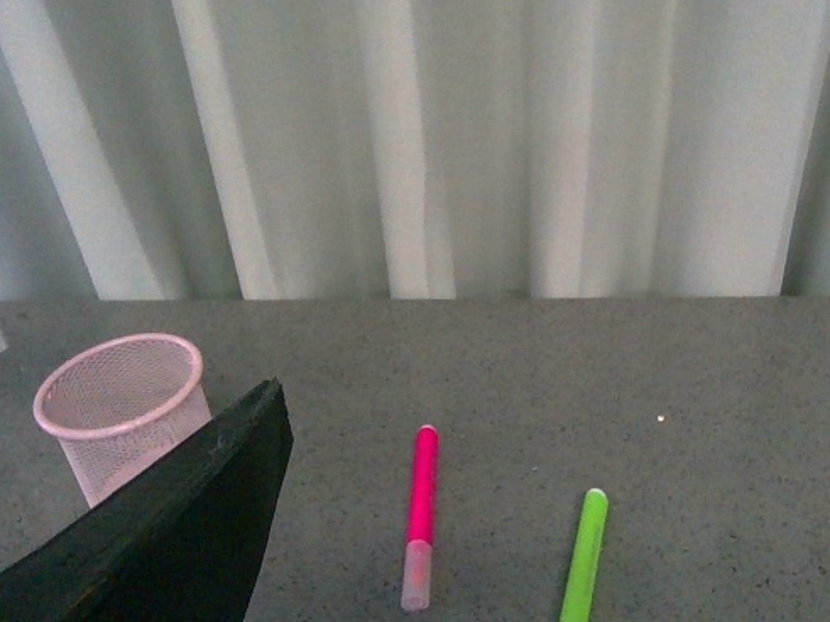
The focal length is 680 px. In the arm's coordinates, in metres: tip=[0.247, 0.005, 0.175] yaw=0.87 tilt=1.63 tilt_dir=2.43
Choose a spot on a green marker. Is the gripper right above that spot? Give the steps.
Green marker: pixel (594, 511)
Spot straight below the gripper: below the picture
Error right in the picture: about 0.043 m
Error up in the picture: about 0.220 m
Picture right, in the arm's axes = (cos(yaw), sin(yaw)) = (cos(0.87), sin(0.87)) = (0.645, 0.764)
Picture up, in the arm's axes = (-sin(yaw), cos(yaw)) = (-0.764, 0.645)
Move = error right * picture right + error up * picture up = 0.043 * (0.645, 0.764) + 0.220 * (-0.764, 0.645) = (-0.140, 0.175) m
Target = tip + move = (0.247, 0.005) + (-0.140, 0.175) = (0.107, 0.180) m
Distance to move = sqrt((-0.140)^2 + 0.175^2) = 0.224 m
Lined up (within 0.02 m)? 0.224 >= 0.02, so no
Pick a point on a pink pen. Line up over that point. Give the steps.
Pink pen: pixel (425, 465)
Spot straight below the gripper: below the picture
Error right in the picture: about -0.064 m
Error up in the picture: about 0.256 m
Picture right, in the arm's axes = (cos(yaw), sin(yaw)) = (cos(0.87), sin(0.87)) = (0.645, 0.764)
Picture up, in the arm's axes = (-sin(yaw), cos(yaw)) = (-0.764, 0.645)
Move = error right * picture right + error up * picture up = -0.064 * (0.645, 0.764) + 0.256 * (-0.764, 0.645) = (-0.237, 0.116) m
Target = tip + move = (0.247, 0.005) + (-0.237, 0.116) = (0.010, 0.121) m
Distance to move = sqrt((-0.237)^2 + 0.116^2) = 0.264 m
Already lined up (within 0.02 m)? 0.264 >= 0.02, so no
